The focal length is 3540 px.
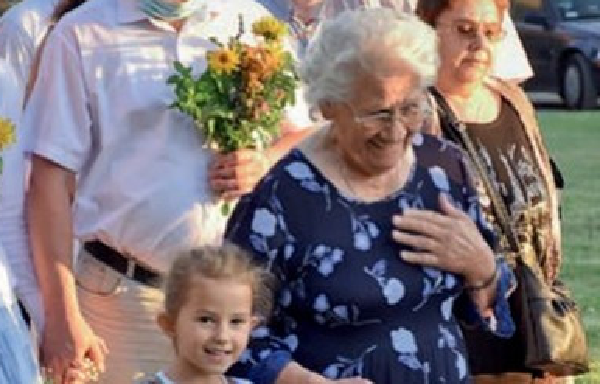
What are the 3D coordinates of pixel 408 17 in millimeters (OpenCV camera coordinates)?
(271, -437, 8898)

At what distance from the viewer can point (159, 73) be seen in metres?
10.5

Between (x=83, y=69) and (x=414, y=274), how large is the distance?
2.10 meters

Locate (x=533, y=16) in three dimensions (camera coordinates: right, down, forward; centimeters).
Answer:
(333, -250, 5040)

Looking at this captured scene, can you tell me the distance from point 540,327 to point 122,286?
127cm

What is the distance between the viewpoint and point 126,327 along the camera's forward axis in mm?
10595

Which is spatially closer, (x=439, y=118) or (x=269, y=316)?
(x=269, y=316)

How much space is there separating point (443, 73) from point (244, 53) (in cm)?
73

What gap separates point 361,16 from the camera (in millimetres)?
8860

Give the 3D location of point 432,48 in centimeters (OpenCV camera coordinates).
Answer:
(33, -36, 882)

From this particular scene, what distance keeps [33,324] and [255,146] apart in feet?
3.39

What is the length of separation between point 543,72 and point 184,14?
39.9 metres

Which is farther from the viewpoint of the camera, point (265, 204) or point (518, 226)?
point (518, 226)

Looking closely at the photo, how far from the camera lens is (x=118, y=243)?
34.5ft

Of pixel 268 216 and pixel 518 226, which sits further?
pixel 518 226

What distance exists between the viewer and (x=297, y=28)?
615 inches

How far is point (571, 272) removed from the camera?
24.1m

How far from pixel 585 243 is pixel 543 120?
18.2m

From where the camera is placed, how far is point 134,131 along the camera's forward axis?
412 inches

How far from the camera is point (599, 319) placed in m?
21.1

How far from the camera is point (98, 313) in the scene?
10721 mm
